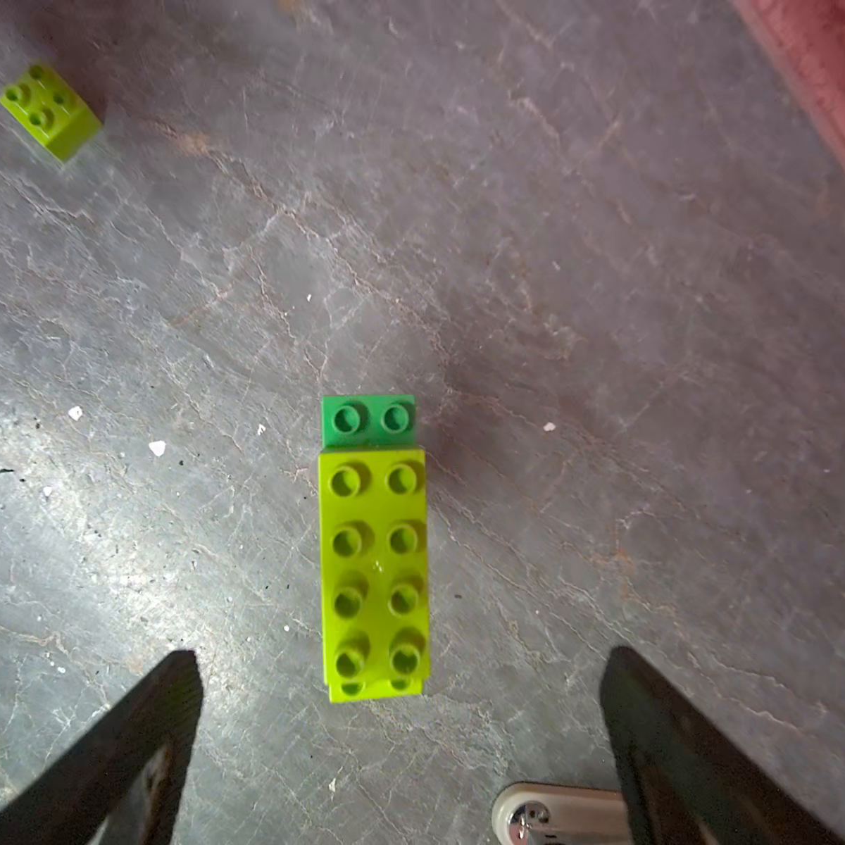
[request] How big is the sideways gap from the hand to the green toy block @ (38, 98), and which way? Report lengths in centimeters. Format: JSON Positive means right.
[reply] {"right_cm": -19.2}
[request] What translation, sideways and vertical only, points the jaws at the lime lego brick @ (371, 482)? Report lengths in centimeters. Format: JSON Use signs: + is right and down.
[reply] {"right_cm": -0.8, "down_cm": -1.0}
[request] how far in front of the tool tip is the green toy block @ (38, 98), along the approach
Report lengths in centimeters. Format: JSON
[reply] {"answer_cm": 23.1}
